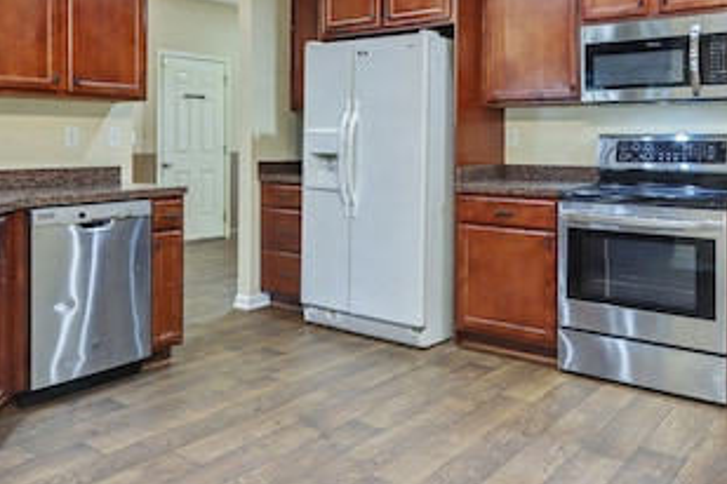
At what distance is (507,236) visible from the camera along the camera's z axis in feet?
12.5

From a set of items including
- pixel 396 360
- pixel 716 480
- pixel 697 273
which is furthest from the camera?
pixel 396 360

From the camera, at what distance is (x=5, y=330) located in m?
2.91

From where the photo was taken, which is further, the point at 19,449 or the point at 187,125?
the point at 187,125

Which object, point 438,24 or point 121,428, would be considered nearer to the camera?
point 121,428

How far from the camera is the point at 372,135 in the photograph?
3983 mm

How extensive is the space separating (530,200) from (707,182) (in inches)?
34.2

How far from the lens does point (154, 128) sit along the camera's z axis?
691cm

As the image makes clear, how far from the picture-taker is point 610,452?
280 cm

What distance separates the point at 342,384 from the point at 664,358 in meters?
1.48

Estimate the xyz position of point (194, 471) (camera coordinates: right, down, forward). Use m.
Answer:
(-0.59, 0.78, 2.56)

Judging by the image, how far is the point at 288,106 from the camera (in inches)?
191

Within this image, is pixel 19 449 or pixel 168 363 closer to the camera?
pixel 19 449

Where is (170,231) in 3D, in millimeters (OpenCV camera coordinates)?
(-985, -69, 3548)

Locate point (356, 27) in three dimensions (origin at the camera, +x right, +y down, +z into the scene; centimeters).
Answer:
(-5, -135, 420)

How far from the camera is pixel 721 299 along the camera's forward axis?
3.19 metres

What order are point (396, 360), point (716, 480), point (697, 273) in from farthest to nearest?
point (396, 360) → point (697, 273) → point (716, 480)

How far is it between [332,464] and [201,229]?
17.2 ft

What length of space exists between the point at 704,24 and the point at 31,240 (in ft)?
10.5

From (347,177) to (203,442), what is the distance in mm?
1822

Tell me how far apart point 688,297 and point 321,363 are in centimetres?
178

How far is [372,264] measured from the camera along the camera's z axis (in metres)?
4.09

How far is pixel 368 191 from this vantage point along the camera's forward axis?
4.05m
